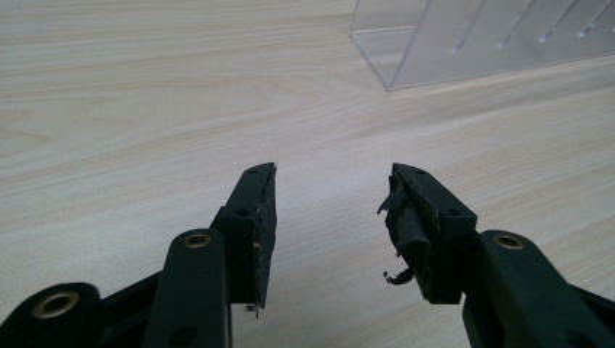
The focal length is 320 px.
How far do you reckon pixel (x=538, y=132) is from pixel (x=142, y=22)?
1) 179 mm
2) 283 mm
2) 283 mm
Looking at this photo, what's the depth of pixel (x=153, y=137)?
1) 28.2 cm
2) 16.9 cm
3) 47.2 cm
2) 16.9 cm
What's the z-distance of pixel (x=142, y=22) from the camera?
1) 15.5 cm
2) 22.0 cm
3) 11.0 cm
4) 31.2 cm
2) 22.0 cm
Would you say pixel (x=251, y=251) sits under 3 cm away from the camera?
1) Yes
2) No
2) No
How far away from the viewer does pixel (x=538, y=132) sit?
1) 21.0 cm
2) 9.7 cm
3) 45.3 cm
1) 21.0 cm
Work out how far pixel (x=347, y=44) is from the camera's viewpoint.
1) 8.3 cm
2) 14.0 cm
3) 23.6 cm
3) 23.6 cm
